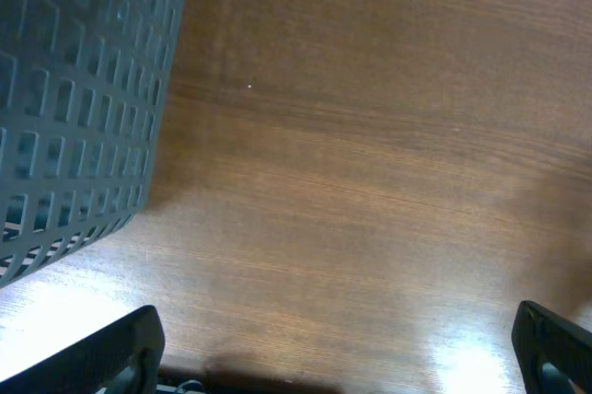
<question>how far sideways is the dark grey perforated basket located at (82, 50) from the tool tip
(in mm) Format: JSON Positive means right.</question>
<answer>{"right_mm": -169}</answer>
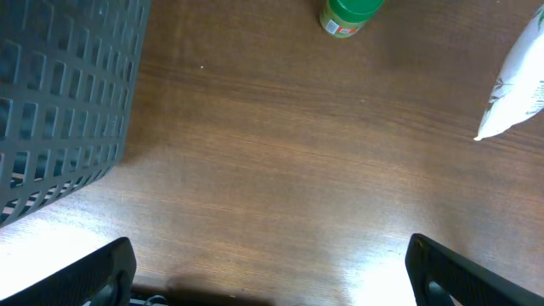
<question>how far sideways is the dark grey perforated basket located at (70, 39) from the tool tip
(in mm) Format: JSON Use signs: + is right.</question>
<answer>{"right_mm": -168}</answer>
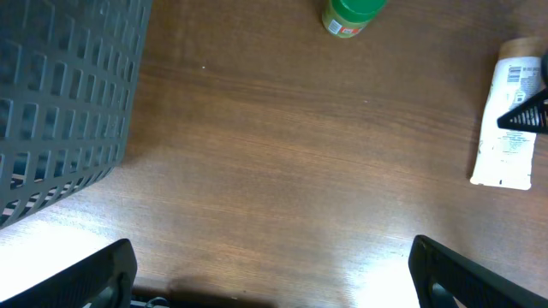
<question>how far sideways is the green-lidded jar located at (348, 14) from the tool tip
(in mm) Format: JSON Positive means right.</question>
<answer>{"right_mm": 91}</answer>
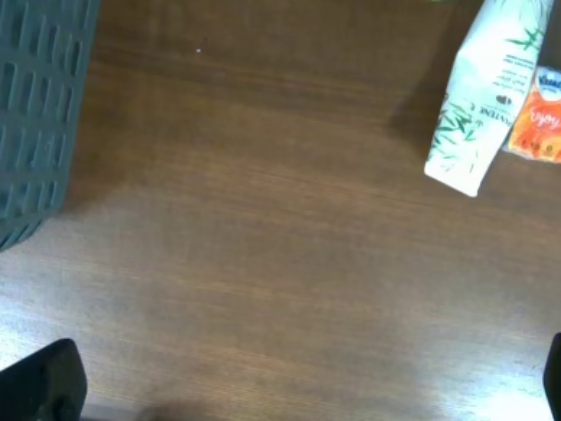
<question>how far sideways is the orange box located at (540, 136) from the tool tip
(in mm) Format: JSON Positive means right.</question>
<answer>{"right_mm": 189}</answer>
